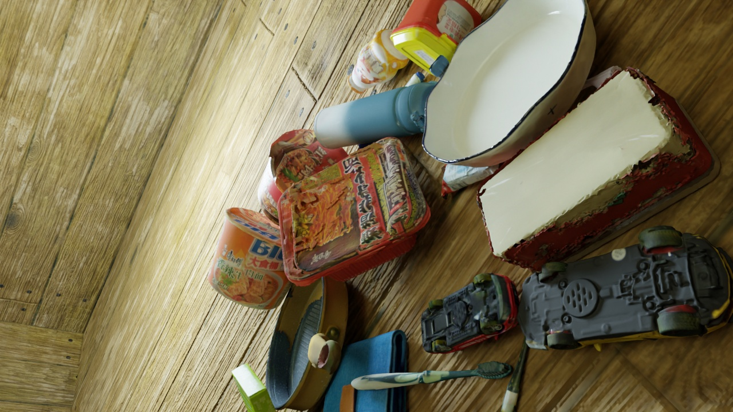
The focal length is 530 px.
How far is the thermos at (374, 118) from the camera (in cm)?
71.2
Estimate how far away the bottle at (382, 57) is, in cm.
78.6
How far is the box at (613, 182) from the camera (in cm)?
41.6
